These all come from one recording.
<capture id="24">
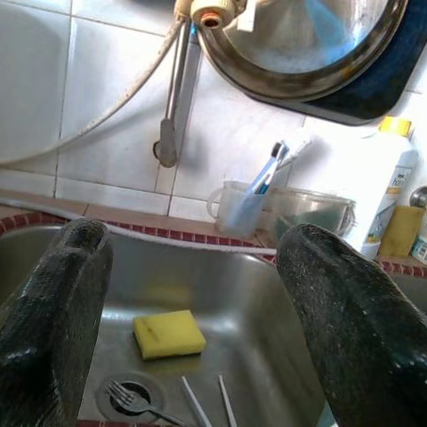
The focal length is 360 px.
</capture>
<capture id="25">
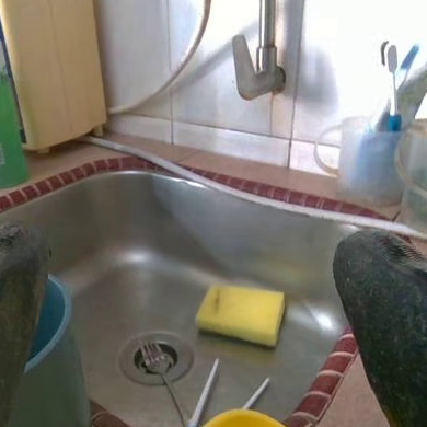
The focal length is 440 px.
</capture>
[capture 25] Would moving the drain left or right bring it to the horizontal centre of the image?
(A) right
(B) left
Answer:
(A)
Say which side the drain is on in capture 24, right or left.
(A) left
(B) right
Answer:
(A)
